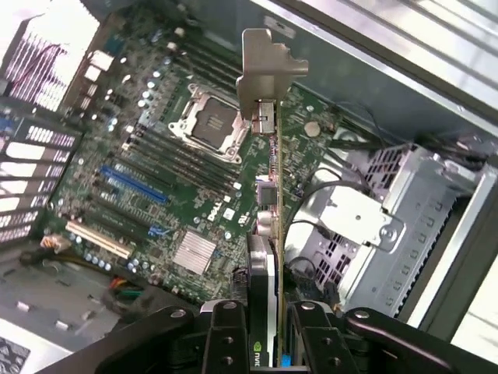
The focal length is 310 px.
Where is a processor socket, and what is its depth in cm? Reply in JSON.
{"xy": [210, 126], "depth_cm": 38.8}
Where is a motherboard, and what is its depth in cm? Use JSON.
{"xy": [154, 200], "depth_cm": 39.2}
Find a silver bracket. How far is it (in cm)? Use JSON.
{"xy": [353, 214], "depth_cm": 31.9}
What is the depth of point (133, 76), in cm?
38.6
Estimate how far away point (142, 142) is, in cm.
38.7
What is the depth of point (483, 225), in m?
0.254
